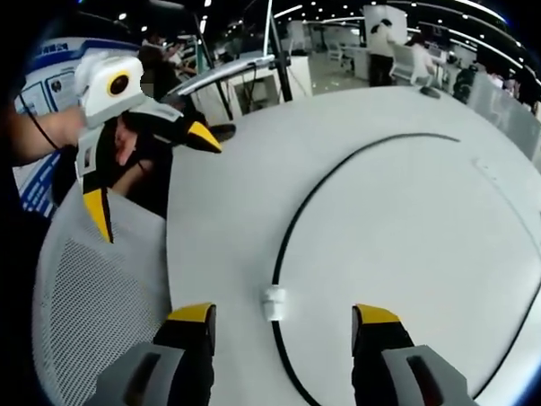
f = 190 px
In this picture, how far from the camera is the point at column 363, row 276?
That's 16.0 cm.

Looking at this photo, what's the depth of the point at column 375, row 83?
Its depth is about 258.6 cm.

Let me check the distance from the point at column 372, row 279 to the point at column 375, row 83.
381.0 cm or so.

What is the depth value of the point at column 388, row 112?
37.8 cm.

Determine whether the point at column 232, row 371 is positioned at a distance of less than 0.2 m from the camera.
yes

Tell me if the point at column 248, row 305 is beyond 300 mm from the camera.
no

